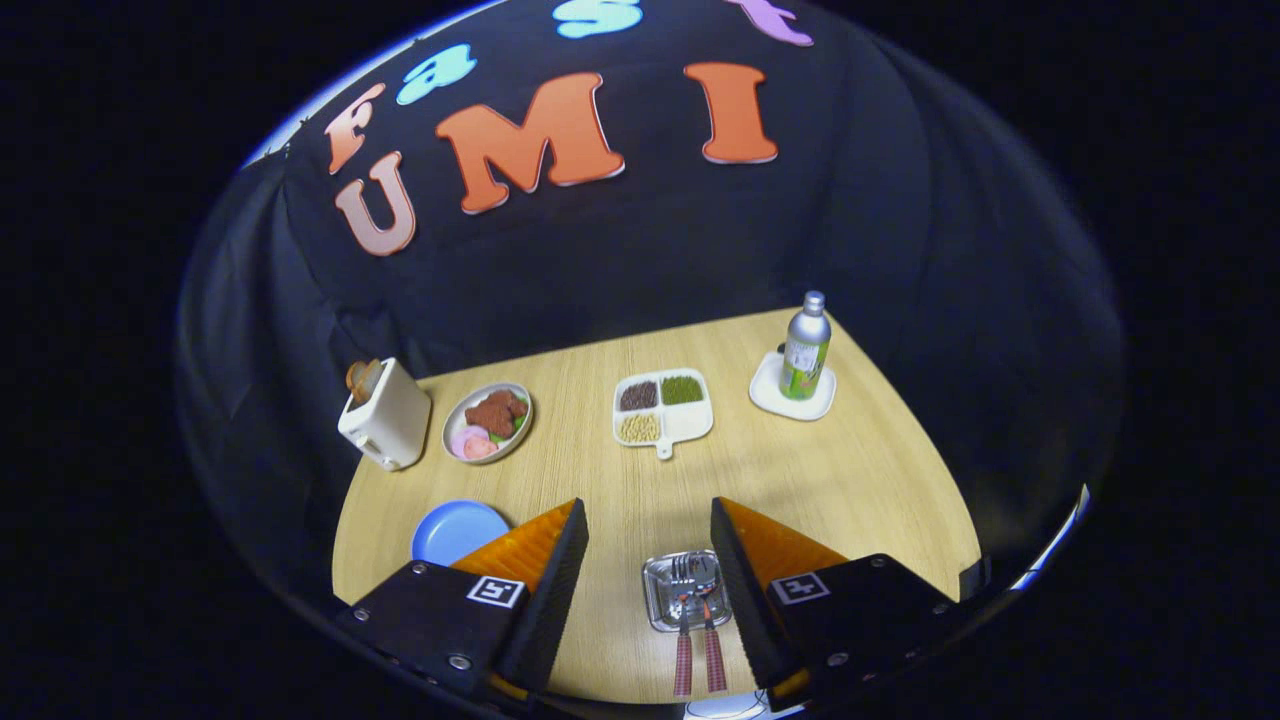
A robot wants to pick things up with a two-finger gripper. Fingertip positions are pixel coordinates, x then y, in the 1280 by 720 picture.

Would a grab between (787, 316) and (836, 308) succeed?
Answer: Yes

